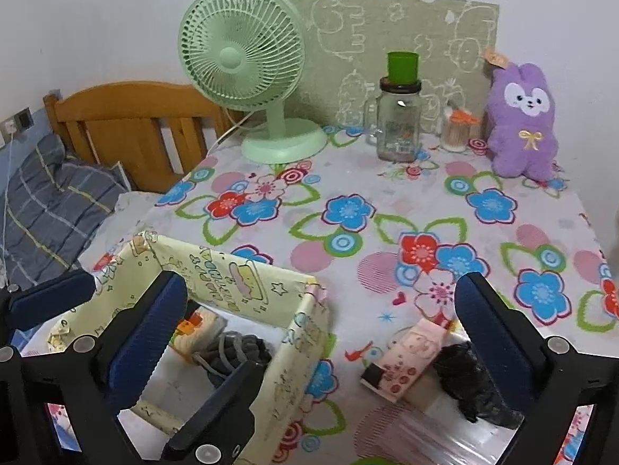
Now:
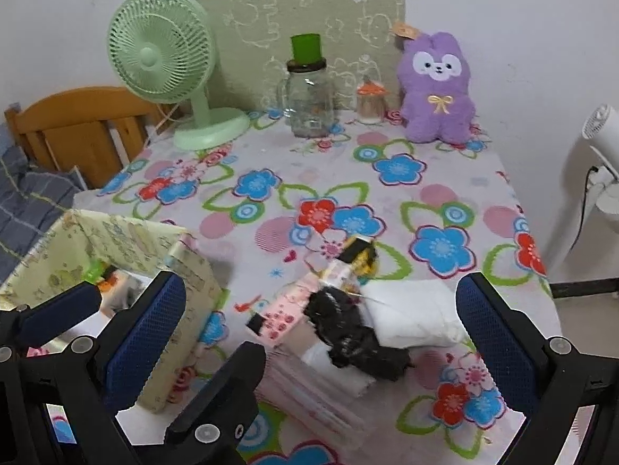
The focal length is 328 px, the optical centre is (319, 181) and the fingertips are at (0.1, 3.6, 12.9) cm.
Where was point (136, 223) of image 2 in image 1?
[240, 263]
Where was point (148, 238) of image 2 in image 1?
[255, 281]
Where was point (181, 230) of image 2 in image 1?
[307, 279]
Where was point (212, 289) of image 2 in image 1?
[325, 337]
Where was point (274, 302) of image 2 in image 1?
[389, 351]
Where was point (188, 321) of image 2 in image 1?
[304, 377]
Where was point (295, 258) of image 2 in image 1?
[404, 301]
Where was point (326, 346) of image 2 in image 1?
[454, 400]
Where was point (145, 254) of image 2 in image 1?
[244, 295]
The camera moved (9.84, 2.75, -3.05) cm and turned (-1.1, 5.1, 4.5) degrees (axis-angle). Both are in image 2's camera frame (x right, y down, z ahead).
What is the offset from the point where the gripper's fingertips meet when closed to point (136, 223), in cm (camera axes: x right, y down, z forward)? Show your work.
Same point in image 1: (240, 263)
Lens distortion: too large to triangulate
Estimated depth ≈ 28.7 cm
Right of the camera ≈ -18.2 cm
Down from the camera ≈ 4.1 cm
Offset = (right, down, depth) − fingertips = (-18.2, 4.1, 28.7) − (0.1, 3.6, 12.9) = (-18.3, 0.5, 15.8) cm
Between the fingers? no
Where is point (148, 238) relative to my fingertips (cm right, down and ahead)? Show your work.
Same point in image 1: (255, 281)
Lens distortion: too large to triangulate
Estimated depth ≈ 28.8 cm
Right of the camera ≈ -16.8 cm
Down from the camera ≈ 5.6 cm
Offset = (right, down, depth) − fingertips = (-16.8, 5.6, 28.8) − (0.1, 3.6, 12.9) = (-16.9, 2.0, 15.9) cm
Between the fingers? no
